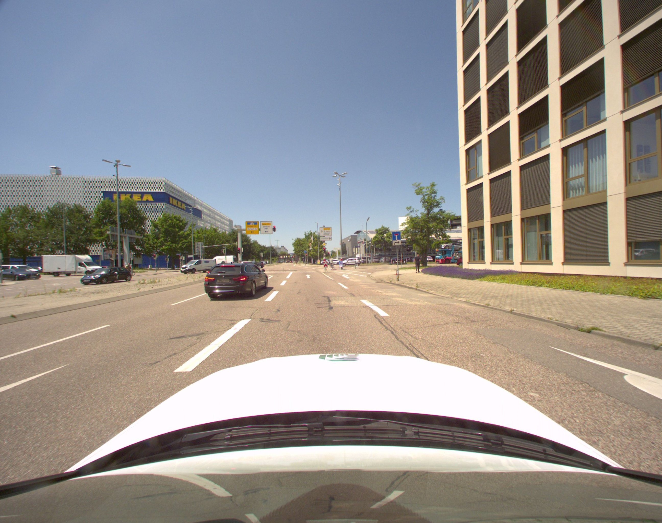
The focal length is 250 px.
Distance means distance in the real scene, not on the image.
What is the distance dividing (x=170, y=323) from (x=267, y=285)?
7.25m

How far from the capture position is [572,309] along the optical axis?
6.94 metres

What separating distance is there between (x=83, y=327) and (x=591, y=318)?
12617 mm

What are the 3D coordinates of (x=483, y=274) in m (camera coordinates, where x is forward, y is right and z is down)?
(16.13, 9.65, 0.96)

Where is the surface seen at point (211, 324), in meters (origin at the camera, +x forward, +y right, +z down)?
(6.14, -3.08, 1.57)

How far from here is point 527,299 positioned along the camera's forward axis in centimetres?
859

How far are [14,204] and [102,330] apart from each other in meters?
115

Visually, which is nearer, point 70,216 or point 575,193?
point 575,193

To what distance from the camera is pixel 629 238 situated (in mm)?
11420

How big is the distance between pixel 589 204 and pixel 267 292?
17271mm

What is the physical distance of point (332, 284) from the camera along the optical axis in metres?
15.4

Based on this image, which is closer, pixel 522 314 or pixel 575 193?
pixel 522 314

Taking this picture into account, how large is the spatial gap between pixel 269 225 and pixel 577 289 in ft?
104

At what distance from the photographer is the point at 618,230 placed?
11757mm

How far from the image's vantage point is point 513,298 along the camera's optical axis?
8.86m

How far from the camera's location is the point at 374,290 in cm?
1225

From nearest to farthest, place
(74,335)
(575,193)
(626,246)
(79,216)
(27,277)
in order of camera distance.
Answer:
(74,335) < (626,246) < (575,193) < (27,277) < (79,216)

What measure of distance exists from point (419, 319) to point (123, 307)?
1026 cm

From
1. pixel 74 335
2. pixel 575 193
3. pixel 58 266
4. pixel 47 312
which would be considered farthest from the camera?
pixel 58 266

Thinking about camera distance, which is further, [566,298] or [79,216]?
[79,216]

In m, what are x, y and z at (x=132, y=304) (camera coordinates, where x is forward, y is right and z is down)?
(9.67, -7.91, 1.71)

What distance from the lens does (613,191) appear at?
11.9m

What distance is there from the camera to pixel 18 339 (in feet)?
17.7
